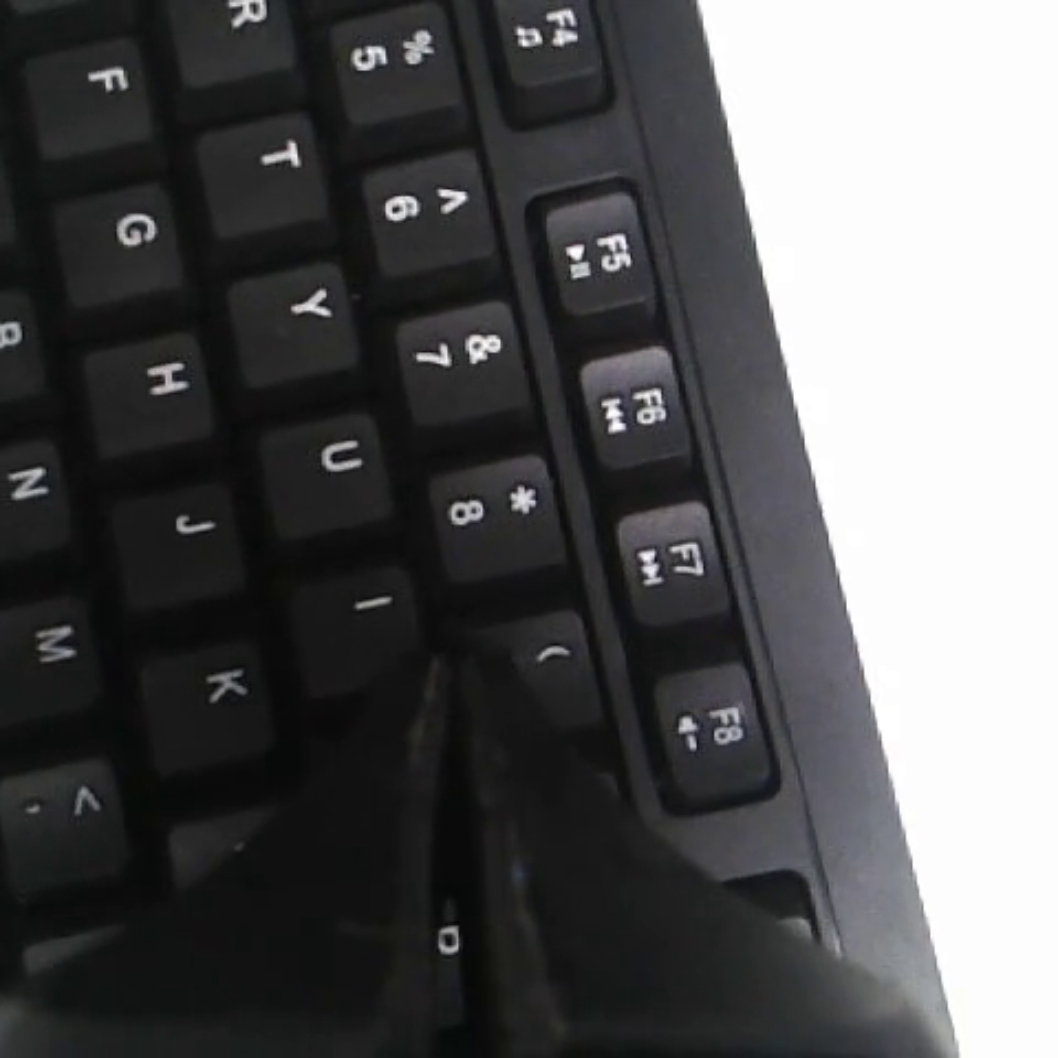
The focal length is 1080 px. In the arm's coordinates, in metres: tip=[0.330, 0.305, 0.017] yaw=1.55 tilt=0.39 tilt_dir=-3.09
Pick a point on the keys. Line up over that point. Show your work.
Keys: at (148, 400)
Going straight down, the gripper lands at: (453, 776)
Error right in the picture ~ -0.038 m
Error up in the picture ~ 0.043 m
Picture right, in the arm's axes = (cos(yaw), sin(yaw)) = (cos(1.55), sin(1.55)) = (0.021, 1.000)
Picture up, in the arm's axes = (-sin(yaw), cos(yaw)) = (-1.000, 0.021)
Move = error right * picture right + error up * picture up = -0.038 * (0.021, 1.000) + 0.043 * (-1.000, 0.021) = (-0.044, -0.037) m
Goal = tip + move = (0.330, 0.305) + (-0.044, -0.037) = (0.286, 0.268) m
Length of the move = sqrt((-0.044)**2 + (-0.037)**2) = 0.057 m
Lined up before the move (within 0.02 m)? 0.057 >= 0.02, so no
